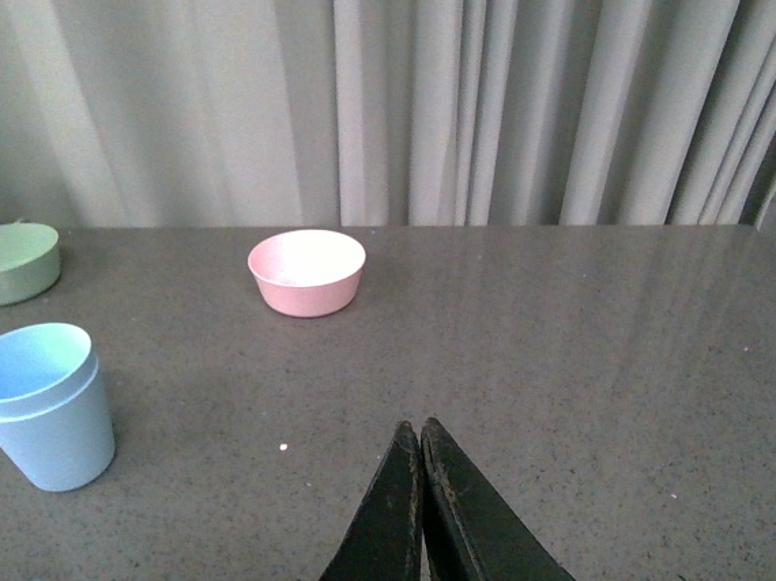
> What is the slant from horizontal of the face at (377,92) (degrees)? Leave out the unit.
87
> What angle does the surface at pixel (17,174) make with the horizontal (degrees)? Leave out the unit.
85
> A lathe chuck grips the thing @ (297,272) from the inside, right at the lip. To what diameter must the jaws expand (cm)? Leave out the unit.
11.5
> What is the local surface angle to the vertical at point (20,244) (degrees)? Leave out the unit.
51
